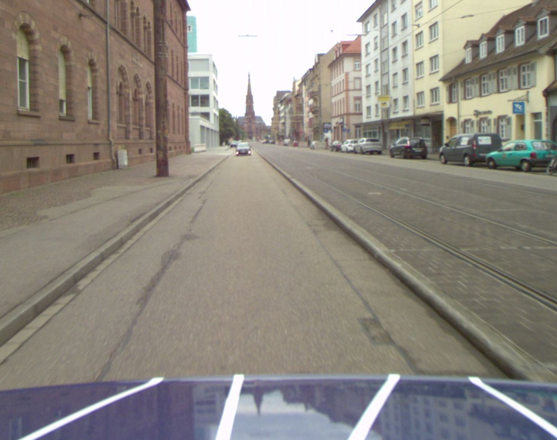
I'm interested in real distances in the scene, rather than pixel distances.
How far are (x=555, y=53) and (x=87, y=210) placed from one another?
26.0 metres

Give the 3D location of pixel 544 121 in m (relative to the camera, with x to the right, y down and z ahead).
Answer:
(14.65, -5.65, 26.44)

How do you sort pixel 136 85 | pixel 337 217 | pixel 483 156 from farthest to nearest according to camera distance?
pixel 136 85 → pixel 483 156 → pixel 337 217

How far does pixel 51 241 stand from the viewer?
283 inches

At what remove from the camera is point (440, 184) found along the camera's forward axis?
15.0 m

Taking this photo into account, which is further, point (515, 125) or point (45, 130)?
point (515, 125)

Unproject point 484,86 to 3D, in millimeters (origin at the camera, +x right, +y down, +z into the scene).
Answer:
(14313, -9493, 32567)

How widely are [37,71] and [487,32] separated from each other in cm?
3625

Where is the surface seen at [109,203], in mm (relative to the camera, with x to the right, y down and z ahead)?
(-4388, -460, 11539)

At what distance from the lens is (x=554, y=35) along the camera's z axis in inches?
1028

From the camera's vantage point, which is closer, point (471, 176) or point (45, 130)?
point (45, 130)

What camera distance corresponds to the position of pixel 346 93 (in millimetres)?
73863

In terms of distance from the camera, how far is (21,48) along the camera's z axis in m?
13.3

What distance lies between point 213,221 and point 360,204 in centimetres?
354

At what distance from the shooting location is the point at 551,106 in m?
25.7

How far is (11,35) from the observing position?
12.1 meters

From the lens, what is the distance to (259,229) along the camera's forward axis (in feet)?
28.7

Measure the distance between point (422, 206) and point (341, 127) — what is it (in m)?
71.1

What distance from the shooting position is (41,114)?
565 inches

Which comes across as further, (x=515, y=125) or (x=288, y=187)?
(x=515, y=125)

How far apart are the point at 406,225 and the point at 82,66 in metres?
15.5

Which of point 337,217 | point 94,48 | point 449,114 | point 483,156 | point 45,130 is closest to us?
point 337,217

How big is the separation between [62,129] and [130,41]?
1177 centimetres
